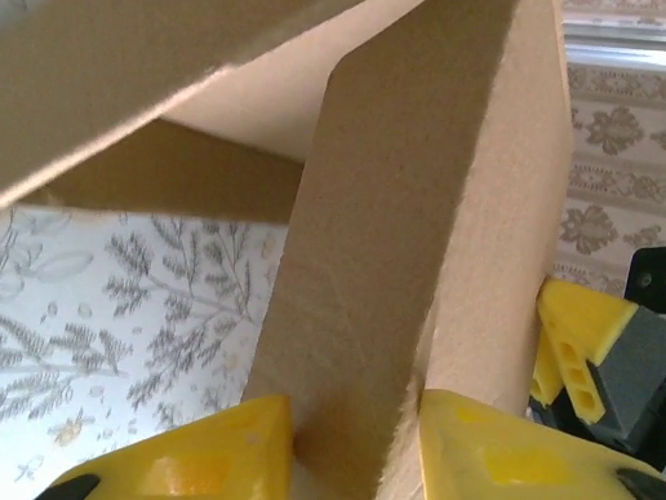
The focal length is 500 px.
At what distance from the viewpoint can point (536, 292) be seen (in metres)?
0.21

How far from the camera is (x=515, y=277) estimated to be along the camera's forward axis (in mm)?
157

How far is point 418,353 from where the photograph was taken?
0.09 metres

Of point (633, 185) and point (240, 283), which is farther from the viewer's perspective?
point (633, 185)

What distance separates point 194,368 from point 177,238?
7.3 centimetres

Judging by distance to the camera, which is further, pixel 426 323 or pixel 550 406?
pixel 550 406

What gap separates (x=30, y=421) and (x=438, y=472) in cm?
16.2

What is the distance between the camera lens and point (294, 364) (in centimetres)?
10.0

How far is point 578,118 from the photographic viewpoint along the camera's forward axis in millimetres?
690

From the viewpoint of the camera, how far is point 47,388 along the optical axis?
0.600 ft

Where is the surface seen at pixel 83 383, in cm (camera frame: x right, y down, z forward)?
(-9.6, 5.1, 19.6)

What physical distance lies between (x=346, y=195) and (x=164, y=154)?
12.0cm

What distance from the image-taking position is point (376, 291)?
0.09 meters

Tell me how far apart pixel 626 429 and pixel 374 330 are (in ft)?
0.59

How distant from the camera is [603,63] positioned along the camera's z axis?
0.68 metres

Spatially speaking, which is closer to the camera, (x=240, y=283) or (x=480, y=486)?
(x=480, y=486)

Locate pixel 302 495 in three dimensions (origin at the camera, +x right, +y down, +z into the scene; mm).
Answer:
(-6, 45, 93)

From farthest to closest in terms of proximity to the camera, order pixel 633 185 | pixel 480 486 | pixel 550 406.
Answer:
pixel 633 185, pixel 550 406, pixel 480 486

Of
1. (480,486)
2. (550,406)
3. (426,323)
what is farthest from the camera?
(550,406)

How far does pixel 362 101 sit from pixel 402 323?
4.5 cm

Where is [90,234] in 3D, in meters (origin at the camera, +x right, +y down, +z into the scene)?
(-0.087, -0.006, 0.181)

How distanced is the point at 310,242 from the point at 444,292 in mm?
29

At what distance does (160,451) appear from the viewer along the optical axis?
7.3cm
